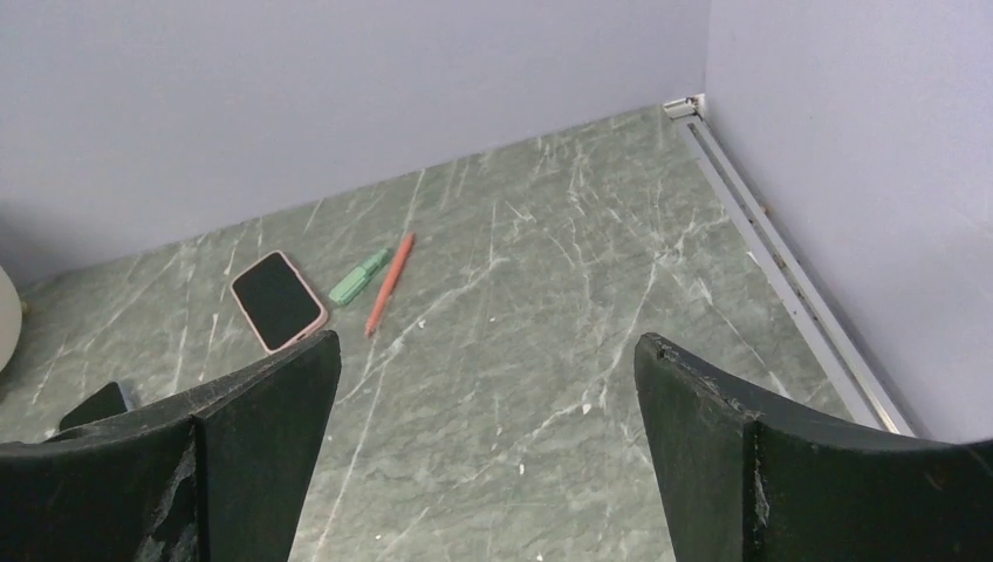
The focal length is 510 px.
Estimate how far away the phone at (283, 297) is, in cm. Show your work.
Actual span ≈ 7.6 cm
Edges: (250, 323), (305, 281)
Span in the image = √((305 − 250)² + (323 − 281)²) = 69 px
Depth = focal length × actual span / span in the image = 510 × 7.6 / 69 = 56.2 cm
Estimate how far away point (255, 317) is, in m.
0.58
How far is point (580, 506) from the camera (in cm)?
39.3
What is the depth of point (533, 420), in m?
0.44
